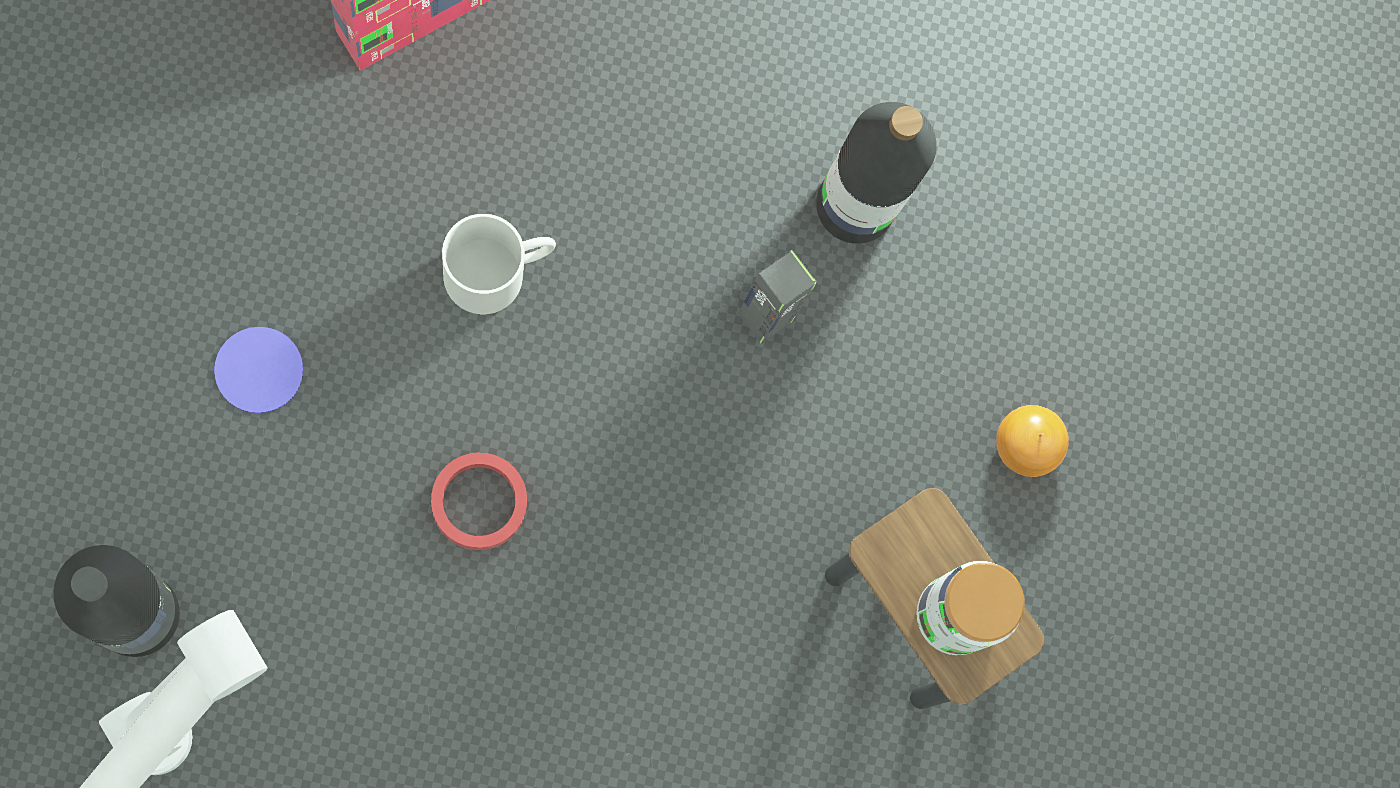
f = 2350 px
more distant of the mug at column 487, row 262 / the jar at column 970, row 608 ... The mug.
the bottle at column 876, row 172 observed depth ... 233 cm.
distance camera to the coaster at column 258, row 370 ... 247 cm.
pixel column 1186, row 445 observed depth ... 256 cm.
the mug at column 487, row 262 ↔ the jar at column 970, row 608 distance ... 68 cm.
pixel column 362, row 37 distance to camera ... 245 cm.
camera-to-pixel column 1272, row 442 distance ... 257 cm.
